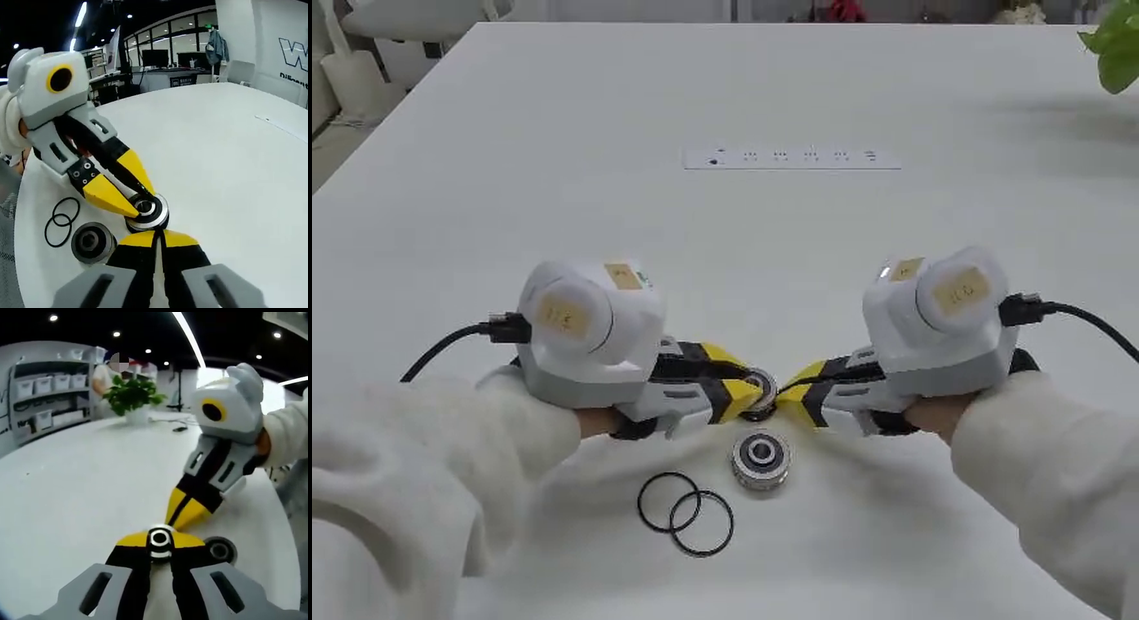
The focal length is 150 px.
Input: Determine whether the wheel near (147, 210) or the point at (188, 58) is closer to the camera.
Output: The wheel near (147, 210)
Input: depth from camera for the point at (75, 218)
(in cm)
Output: 13.6 centimetres
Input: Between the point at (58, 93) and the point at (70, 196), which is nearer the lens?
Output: The point at (58, 93)
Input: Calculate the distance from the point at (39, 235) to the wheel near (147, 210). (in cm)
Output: 14.0 centimetres
